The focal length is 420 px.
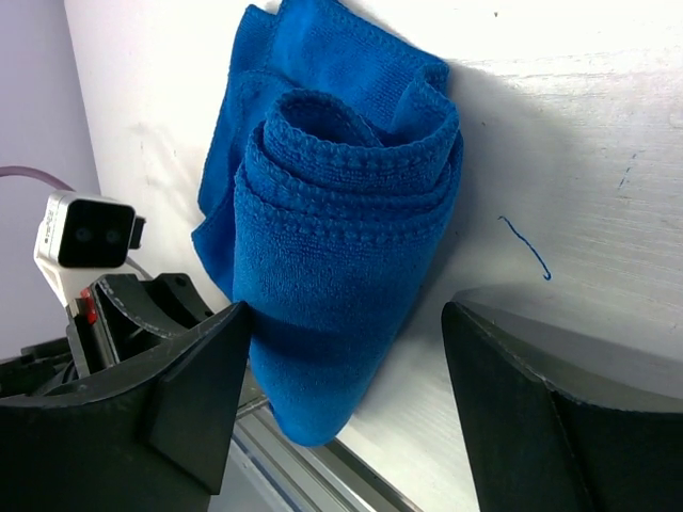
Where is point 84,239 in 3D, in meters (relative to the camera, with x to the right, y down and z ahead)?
(-0.155, -0.014, 0.243)

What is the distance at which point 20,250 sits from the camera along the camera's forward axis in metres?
0.596

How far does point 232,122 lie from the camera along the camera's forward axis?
21.3cm

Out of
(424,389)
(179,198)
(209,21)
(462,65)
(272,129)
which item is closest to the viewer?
(272,129)

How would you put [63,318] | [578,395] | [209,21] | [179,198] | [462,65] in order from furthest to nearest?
[63,318] → [179,198] → [209,21] → [462,65] → [578,395]

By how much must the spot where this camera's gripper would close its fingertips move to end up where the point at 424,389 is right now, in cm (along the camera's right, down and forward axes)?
(3.2, 3.5, 2.4)

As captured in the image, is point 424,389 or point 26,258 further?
point 26,258

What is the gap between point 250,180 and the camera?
0.347 ft

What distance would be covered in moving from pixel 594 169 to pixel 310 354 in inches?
3.94

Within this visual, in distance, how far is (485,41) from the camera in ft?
0.397

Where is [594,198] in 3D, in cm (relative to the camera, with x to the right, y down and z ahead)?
(6.3, -1.7, 10.8)

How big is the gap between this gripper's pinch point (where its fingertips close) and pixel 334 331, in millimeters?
18

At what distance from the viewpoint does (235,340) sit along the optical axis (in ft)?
0.429

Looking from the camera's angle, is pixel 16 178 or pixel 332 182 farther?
pixel 16 178

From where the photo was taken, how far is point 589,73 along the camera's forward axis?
10.3cm

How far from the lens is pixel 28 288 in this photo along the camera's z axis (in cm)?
61.3

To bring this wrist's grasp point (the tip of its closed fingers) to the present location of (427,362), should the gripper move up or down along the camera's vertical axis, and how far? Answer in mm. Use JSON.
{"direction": "down", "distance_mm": 22}

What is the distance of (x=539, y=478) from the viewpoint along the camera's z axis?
7.6 centimetres

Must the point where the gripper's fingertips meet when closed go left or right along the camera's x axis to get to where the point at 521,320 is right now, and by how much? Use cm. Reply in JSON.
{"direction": "right", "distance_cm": 5.5}

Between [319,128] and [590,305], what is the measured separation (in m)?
0.087

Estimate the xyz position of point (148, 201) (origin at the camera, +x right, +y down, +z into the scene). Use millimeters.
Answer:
(-208, -64, 432)

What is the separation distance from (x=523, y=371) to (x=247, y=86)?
0.170 meters

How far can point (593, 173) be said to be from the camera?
0.107m

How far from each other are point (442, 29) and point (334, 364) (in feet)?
0.375

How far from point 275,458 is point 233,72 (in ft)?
0.846

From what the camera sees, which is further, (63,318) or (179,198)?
(63,318)
